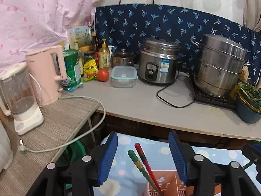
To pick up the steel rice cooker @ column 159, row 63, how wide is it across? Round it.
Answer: 23 centimeters.
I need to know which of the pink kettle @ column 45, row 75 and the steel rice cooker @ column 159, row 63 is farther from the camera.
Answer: The steel rice cooker.
